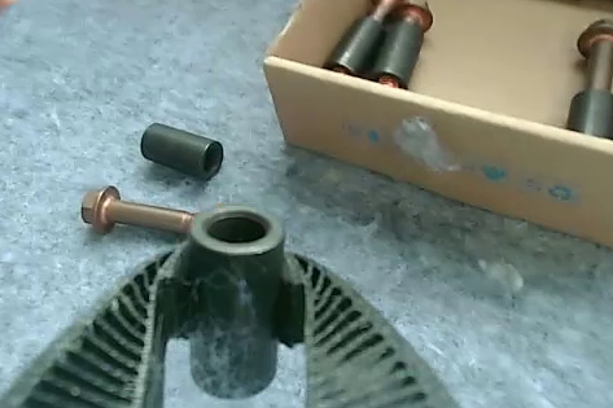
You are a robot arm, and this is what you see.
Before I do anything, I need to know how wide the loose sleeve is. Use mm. 17
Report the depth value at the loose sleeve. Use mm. 254
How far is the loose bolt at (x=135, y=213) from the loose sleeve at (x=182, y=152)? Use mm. 33
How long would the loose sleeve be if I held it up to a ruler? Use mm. 38
